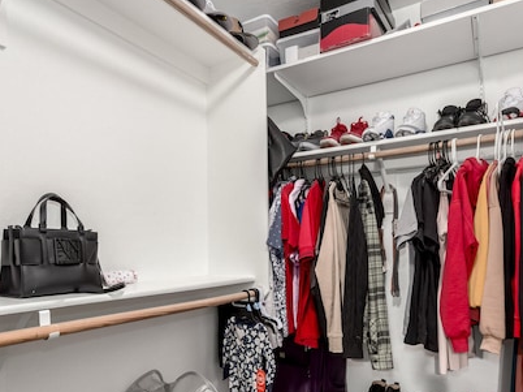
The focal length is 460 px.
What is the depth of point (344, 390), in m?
2.475
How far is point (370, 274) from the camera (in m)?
2.062
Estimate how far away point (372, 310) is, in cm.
205.6
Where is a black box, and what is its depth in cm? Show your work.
Position in the image: (350, 29)
Opposite edges: (320, 39), (380, 20)
Size in pixels = sqrt((380 - 320)^2 + (39 - 20)^2) = 63 px
Actual size ≈ 28.6 cm
Depth = focal length * actual size / size in pixels = 460 * 28.6 / 63 = 208.8 cm
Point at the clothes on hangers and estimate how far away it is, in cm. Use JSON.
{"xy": [247, 379], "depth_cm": 195.0}
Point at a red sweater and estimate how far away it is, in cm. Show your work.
Position in the image: (461, 254)
Opposite edges: (453, 348), (469, 158)
Size in pixels = sqrt((469 - 453)^2 + (348 - 158)^2) = 191 px
Actual size ≈ 77.5 cm
Depth = focal length * actual size / size in pixels = 460 * 77.5 / 191 = 186.6 cm
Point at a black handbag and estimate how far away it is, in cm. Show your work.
Position in the image: (50, 255)
Opposite edges: (1, 258), (96, 254)
Size in pixels = sqrt((96 - 1)^2 + (258 - 254)^2) = 95 px
Actual size ≈ 27.5 cm
Depth = focal length * actual size / size in pixels = 460 * 27.5 / 95 = 133.2 cm
